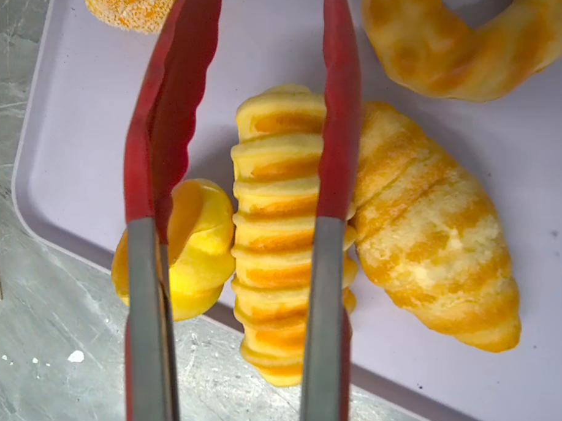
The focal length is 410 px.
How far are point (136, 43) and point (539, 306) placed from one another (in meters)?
0.276

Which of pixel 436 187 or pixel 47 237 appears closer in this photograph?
pixel 436 187

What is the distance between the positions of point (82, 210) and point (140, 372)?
0.731ft

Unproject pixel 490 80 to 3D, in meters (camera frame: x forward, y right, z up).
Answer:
(0.216, 0.098, 0.057)

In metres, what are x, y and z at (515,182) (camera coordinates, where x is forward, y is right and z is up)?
(0.239, 0.123, 0.013)

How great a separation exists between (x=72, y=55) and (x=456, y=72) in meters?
0.228

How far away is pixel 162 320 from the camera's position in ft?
0.268

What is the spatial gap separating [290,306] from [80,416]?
19.9cm

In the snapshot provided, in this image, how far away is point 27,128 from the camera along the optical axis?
0.262 meters

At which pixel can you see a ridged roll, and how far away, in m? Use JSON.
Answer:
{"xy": [274, 226], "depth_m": 0.194}

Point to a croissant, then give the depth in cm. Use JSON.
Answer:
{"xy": [434, 240], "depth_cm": 19.9}

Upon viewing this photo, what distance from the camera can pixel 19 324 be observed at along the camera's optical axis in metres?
0.282

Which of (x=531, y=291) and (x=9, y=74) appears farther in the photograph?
(x=9, y=74)

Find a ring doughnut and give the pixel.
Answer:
(510, 60)

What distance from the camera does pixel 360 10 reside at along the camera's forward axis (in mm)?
245

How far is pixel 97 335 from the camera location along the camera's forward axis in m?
0.275

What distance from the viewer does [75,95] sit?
0.266 metres

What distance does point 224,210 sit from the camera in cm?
20.4

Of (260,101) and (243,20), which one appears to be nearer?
(260,101)

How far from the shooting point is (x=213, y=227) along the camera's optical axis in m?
0.199
